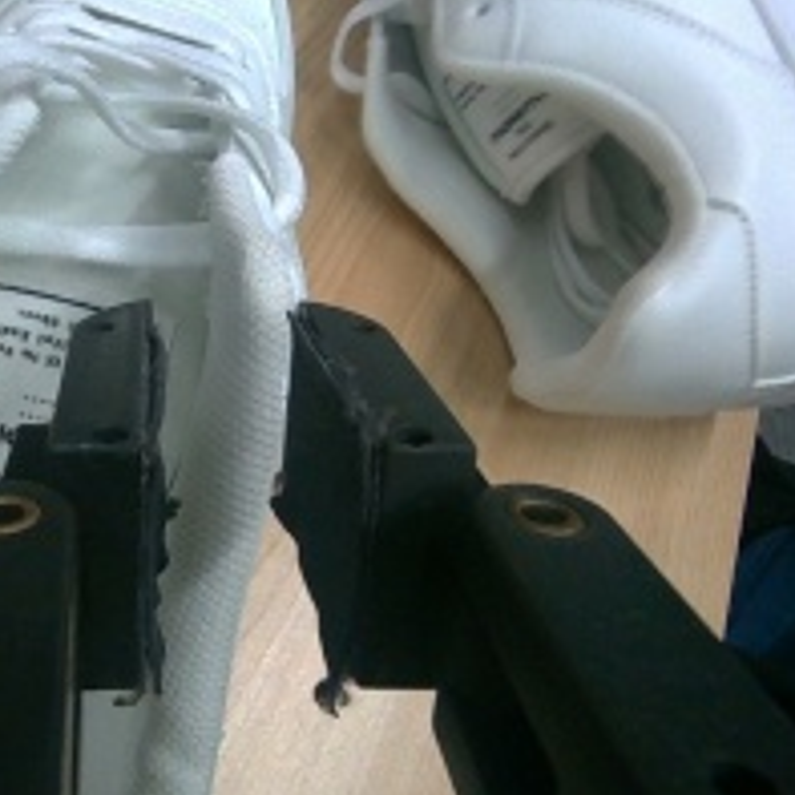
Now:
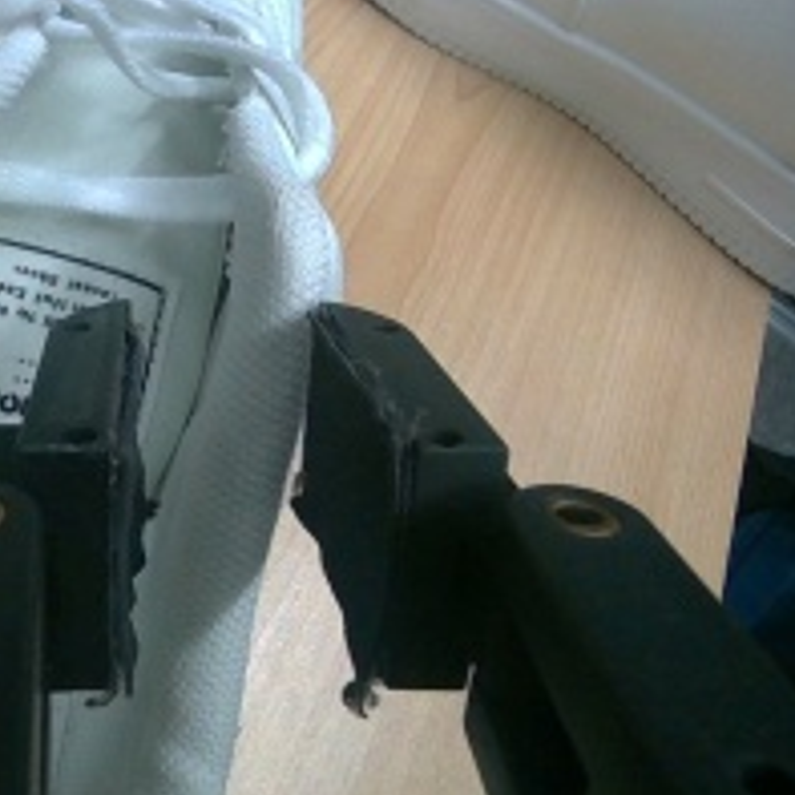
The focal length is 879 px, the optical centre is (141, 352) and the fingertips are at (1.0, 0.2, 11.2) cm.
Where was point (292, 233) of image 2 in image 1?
[262, 277]
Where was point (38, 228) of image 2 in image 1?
[40, 274]
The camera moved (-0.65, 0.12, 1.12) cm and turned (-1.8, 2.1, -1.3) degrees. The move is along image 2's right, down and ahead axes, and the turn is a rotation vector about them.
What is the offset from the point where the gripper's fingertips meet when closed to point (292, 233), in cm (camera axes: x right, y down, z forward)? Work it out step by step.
Match in image 1: (262, 277)
Lens distortion: small
With the camera's turn undone = (262, 277) rotated by (1.8, -2.1, 1.3) degrees = (232, 252)
Disparity in x = 232 - 292 = -60 px
Pixels from centre = 232 - 141 = 91 px
Depth = (focal length · move right - pixels from centre · move ahead) / disparity = (879 · (-0.65) - 91 · 1.12) / (-60) = (-571.35 - 101.92) / (-60) = -673.27 / (-60) = 11.2 cm
Right of the camera = (x - centre x) · depth / focal length = (292 - 141) · 11.2 / 879 = 1.9 cm
Down from the camera = (y - centre y) · depth / focal length = (233 - 352) · 11.2 / 879 = -1.5 cm
From the fingertips = (right, down, depth) - fingertips = (1.9, -1.5, 11.2) - (1.0, 0.2, 11.2) = (0.9, -1.7, 0.0) cm
Between the fingers? maybe
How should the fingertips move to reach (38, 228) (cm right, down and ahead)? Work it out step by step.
Match in image 1: (40, 274)
Lens distortion: small
With the camera's turn undone = (40, 274) rotated by (1.8, -2.1, 1.3) degrees = (9, 243)
Disparity in x = 9 - 38 = -29 px
Pixels from centre = 9 - 141 = -132 px
Depth = (focal length · move right - pixels from centre · move ahead) / disparity = (879 · (-0.65) - (-132) · 1.12) / (-29) = (-571.35 - (-147.84)) / (-29) = -423.51 / (-29) = 14.6 cm
Right of the camera = (x - centre x) · depth / focal length = (38 - 141) · 14.6 / 879 = -1.7 cm
Down from the camera = (y - centre y) · depth / focal length = (228 - 352) · 14.6 / 879 = -2.1 cm
From the fingertips = (right, down, depth) - fingertips = (-1.7, -2.1, 14.6) - (1.0, 0.2, 11.2) = (-2.7, -2.3, 3.4) cm
Between the fingers? no
